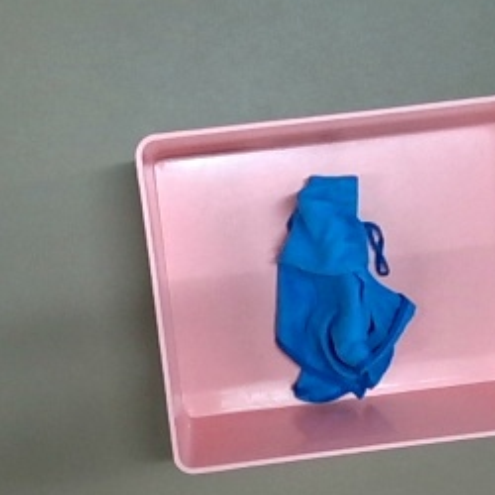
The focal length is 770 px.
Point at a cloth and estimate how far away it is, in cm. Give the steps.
Location: (339, 317)
Edges: (345, 177), (345, 393)
Size in pixels = 393 - 177 = 216 px
Real size: about 17.3 cm
Depth = focal length * real size / size in pixels = 770 * 17.3 / 216 = 61.7 cm
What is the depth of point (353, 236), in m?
0.566
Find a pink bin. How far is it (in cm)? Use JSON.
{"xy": [484, 189], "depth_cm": 62.3}
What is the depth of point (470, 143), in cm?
61.6
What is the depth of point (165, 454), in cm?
65.3
